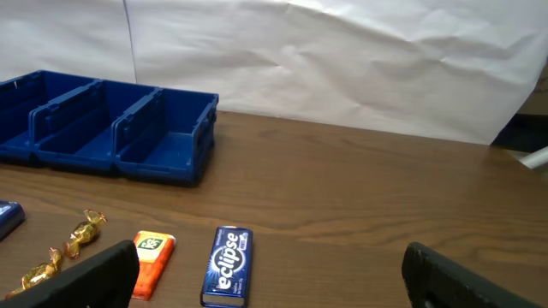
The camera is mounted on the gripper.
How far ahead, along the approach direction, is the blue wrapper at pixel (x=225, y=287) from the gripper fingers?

8.1 cm.

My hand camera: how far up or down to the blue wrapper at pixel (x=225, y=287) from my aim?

Down: 13.4 cm.

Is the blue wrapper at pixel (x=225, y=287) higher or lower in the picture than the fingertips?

Lower.

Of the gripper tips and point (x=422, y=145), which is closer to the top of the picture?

Point (x=422, y=145).

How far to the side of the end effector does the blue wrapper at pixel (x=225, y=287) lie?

Left: 4.1 cm.

